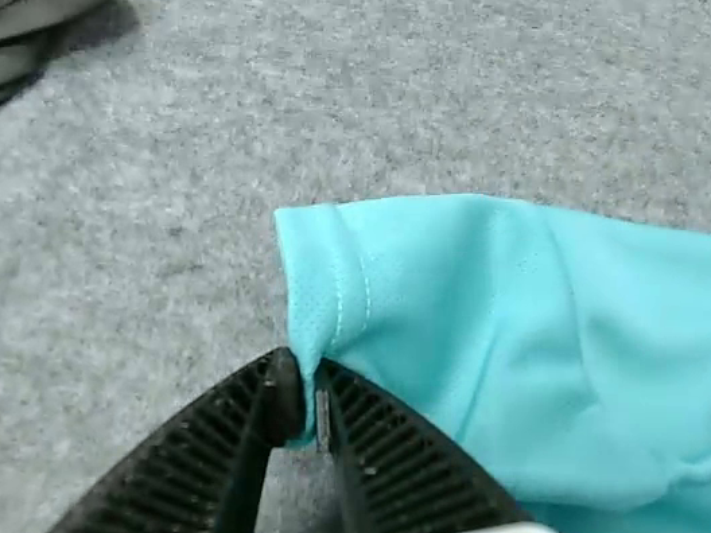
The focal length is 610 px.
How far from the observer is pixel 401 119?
0.732ft

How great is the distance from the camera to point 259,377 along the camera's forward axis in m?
0.121

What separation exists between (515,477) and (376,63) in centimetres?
16.3

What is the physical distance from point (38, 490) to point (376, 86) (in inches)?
6.76

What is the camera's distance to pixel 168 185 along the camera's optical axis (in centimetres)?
20.0

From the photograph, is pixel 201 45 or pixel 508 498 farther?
pixel 201 45

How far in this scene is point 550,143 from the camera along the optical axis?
0.220 m

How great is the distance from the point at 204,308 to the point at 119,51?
12.2 cm

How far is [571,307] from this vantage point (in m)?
0.157

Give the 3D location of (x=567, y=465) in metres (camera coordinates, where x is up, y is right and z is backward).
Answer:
(-0.044, 0.047, -0.139)

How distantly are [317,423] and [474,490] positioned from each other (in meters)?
0.042

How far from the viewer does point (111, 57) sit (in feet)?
0.763

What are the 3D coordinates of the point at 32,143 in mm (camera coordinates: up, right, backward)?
(42, -111, -206)

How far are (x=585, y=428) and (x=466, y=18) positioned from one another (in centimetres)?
18.1

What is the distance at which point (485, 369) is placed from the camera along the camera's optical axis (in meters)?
0.149

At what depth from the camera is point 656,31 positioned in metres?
0.261

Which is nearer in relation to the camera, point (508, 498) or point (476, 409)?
point (508, 498)

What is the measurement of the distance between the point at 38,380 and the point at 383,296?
3.78 inches

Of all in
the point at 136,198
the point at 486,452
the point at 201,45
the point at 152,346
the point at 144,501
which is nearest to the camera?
the point at 144,501

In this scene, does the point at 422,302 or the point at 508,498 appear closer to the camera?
the point at 508,498

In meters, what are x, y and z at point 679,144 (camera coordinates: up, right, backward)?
(0.043, 0.114, -0.224)

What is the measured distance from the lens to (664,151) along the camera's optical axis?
0.222 m

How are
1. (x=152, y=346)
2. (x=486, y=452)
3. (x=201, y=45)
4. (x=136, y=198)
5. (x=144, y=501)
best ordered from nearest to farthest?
(x=144, y=501), (x=486, y=452), (x=152, y=346), (x=136, y=198), (x=201, y=45)
